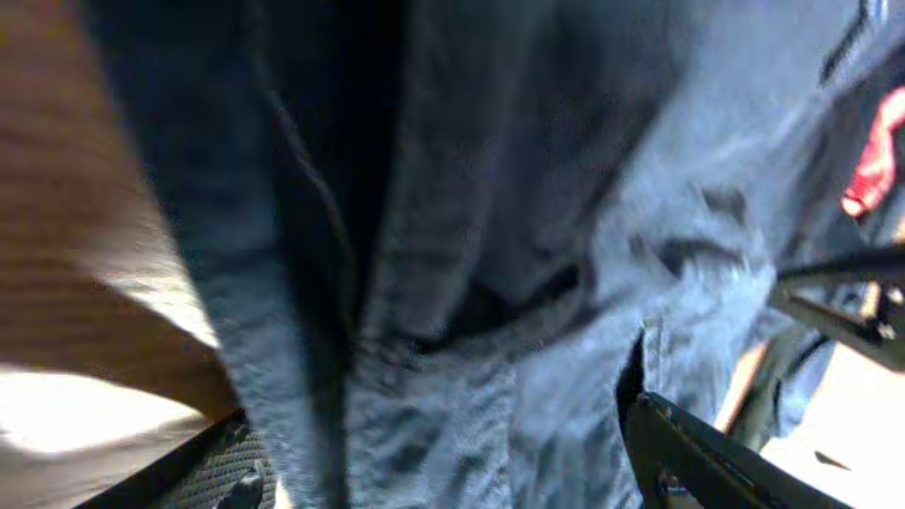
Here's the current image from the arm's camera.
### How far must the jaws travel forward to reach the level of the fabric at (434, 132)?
0.019 metres

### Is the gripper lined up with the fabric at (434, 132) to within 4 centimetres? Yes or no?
no

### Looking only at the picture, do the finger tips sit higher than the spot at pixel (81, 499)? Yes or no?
yes

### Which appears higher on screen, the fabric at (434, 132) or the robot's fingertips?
the fabric at (434, 132)

